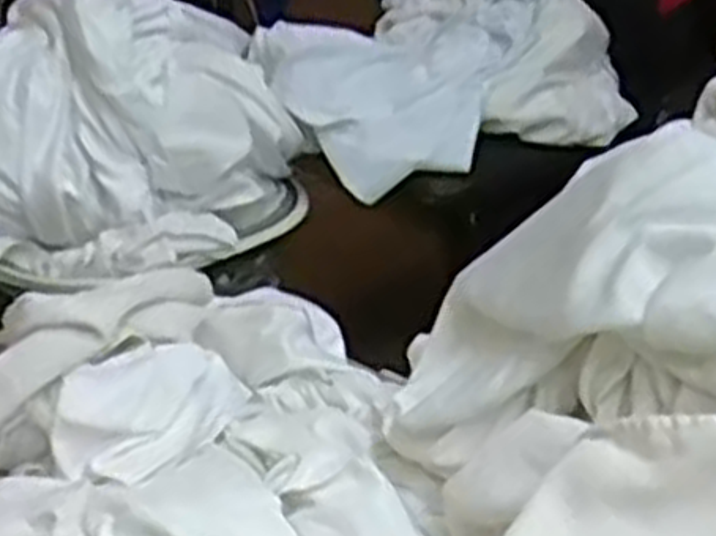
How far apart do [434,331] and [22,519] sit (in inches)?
13.67

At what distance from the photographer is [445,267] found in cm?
123.3

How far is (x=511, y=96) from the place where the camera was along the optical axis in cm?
122.7

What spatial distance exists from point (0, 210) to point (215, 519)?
1.628ft

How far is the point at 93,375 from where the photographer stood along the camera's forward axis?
881 mm

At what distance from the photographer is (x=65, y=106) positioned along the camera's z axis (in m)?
1.13

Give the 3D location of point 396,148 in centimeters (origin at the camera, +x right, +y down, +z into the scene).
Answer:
(4.2, -12.2, 119.6)

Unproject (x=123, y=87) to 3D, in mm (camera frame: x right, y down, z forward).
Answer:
(-211, -163, 1094)

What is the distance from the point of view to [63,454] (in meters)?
0.85

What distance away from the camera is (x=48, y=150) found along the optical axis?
1119 millimetres

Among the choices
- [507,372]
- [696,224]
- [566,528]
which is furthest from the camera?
[507,372]

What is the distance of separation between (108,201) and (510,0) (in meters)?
0.53

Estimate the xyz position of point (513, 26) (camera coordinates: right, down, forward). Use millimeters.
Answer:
(176, -271, 1296)

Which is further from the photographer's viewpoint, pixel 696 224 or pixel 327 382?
pixel 327 382

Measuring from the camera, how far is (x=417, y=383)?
0.86 m

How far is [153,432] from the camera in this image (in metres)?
0.87

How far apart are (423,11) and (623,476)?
0.84 m

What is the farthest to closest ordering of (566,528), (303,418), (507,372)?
1. (303,418)
2. (507,372)
3. (566,528)

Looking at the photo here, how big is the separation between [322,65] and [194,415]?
0.51m

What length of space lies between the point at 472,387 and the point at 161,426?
0.25m

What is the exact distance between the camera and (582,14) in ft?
4.27

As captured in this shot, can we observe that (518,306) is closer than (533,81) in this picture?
Yes

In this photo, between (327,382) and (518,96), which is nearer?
(327,382)
